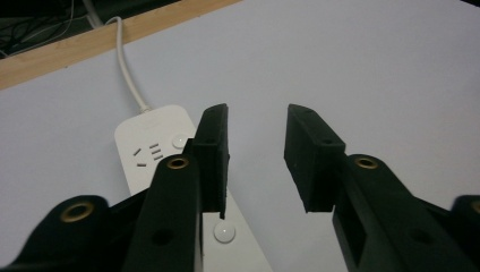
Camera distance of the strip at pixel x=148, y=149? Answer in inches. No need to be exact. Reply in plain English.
In camera coordinates, the strip at pixel x=148, y=149 has a depth of 8 in.

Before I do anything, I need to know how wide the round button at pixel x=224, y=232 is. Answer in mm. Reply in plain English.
To fit around the round button at pixel x=224, y=232, the fingers should spread 14 mm.

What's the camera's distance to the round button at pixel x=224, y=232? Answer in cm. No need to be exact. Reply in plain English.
The round button at pixel x=224, y=232 sits 16 cm from the camera.

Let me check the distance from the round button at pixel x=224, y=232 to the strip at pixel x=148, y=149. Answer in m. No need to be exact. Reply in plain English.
The segment joining the round button at pixel x=224, y=232 and the strip at pixel x=148, y=149 has a length of 0.09 m.

